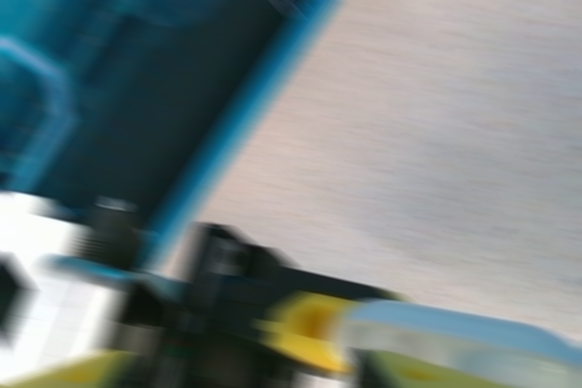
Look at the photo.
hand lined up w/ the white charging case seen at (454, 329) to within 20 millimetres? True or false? false
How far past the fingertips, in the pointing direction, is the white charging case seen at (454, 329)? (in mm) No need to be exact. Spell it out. seventeen millimetres
